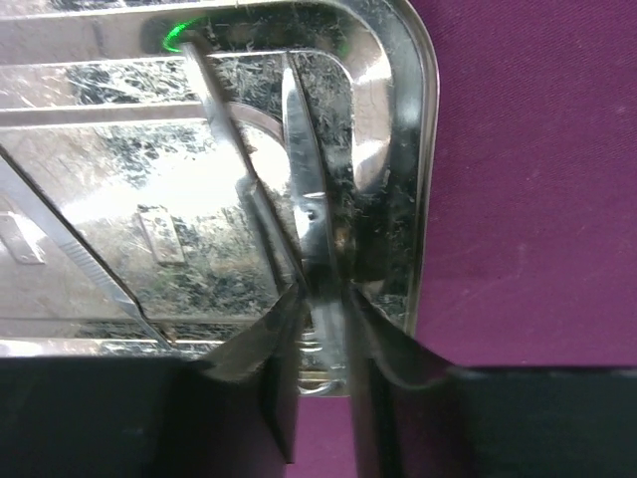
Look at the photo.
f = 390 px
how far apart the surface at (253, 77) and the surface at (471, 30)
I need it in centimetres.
5.9 centimetres
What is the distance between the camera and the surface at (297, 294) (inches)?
5.5 inches
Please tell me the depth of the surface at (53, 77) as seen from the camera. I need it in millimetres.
114 millimetres
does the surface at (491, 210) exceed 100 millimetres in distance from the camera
yes
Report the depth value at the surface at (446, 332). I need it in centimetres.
16.3 centimetres
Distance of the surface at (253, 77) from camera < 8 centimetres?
no
